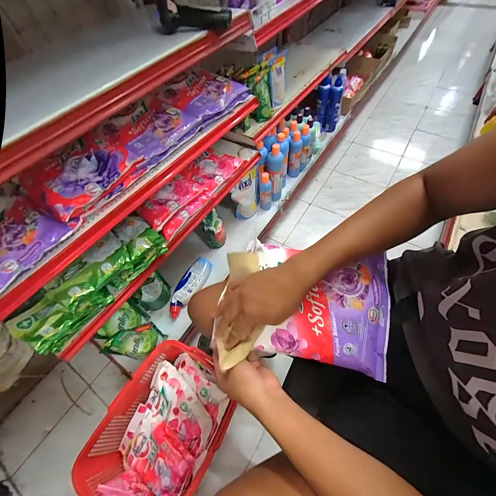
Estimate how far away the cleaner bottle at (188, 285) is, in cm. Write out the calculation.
Edge pixels: (208, 260), (169, 312)
Physical size ≈ 24.8 cm
Size in the image = sqrt((208 - 169)^2 + (312 - 260)^2) = 65 px
Focal length ≈ 240 px
Distance = focal length * physical size / size in the image = 240 * 24.8 / 65 = 91.6 cm
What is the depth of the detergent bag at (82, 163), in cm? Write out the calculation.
Edge pixels: (29, 197), (145, 124)
Physical size ≈ 30.4 cm
Size in the image = sqrt((145 - 29)^2 + (197 - 124)^2) = 137 px
Distance = focal length * physical size / size in the image = 240 * 30.4 / 137 = 53.3 cm
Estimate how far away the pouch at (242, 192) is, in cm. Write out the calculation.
Edge pixels: (249, 170), (249, 218)
Physical size ≈ 20.5 cm
Size in the image = 218 - 170 = 48 px
Distance = focal length * physical size / size in the image = 240 * 20.5 / 48 = 102.5 cm
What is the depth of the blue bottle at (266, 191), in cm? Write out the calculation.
Edge pixels: (265, 171), (265, 210)
Physical size ≈ 16.9 cm
Size in the image = 210 - 171 = 39 px
Distance = focal length * physical size / size in the image = 240 * 16.9 / 39 = 104.0 cm
